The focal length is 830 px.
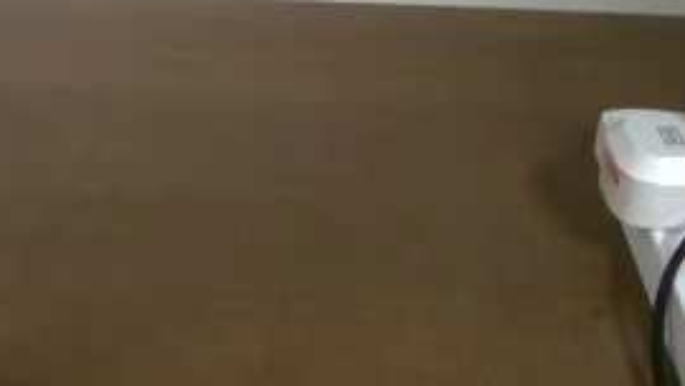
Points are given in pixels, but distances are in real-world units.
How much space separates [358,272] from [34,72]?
273 mm

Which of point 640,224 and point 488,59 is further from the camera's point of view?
point 488,59

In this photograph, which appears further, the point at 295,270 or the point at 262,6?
the point at 262,6

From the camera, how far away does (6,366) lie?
0.325m

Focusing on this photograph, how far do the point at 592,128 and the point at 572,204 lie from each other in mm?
80

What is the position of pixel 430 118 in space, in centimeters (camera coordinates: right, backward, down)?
(5.2, -49.0, -4.5)

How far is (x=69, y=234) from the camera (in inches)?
15.37

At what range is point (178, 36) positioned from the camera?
565 millimetres

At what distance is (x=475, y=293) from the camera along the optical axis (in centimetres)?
37.0

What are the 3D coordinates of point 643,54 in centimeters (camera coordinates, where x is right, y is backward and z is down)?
(20.7, -56.7, -9.6)

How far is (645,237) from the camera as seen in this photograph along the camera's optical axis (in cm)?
36.6

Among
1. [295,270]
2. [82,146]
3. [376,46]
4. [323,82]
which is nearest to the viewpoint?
[295,270]

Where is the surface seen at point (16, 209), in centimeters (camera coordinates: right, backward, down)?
(-16.2, -40.5, 0.8)

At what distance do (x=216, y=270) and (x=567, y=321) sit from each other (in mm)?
153

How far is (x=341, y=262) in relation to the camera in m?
0.383

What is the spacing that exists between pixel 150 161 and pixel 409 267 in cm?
15.5

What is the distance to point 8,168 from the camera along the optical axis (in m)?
0.431

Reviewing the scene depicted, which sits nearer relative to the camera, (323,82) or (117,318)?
(117,318)

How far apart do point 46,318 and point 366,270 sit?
139mm

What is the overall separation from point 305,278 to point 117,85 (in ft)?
0.695

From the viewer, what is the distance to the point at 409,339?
1.140 ft

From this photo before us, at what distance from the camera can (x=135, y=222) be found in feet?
1.311

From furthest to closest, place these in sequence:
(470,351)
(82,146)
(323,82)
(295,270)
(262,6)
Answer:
1. (262,6)
2. (323,82)
3. (82,146)
4. (295,270)
5. (470,351)
